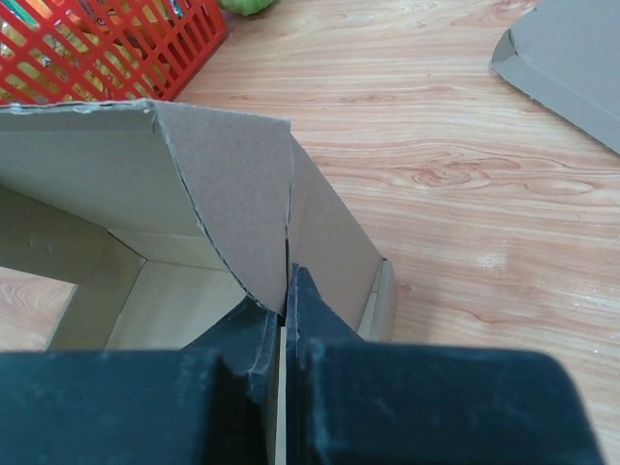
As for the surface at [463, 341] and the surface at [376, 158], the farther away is the surface at [376, 158].
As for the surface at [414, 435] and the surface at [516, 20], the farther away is the surface at [516, 20].
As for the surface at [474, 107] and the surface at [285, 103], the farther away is the surface at [285, 103].
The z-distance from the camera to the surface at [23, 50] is 0.331 m.
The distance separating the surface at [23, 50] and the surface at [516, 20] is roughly 0.436 m.
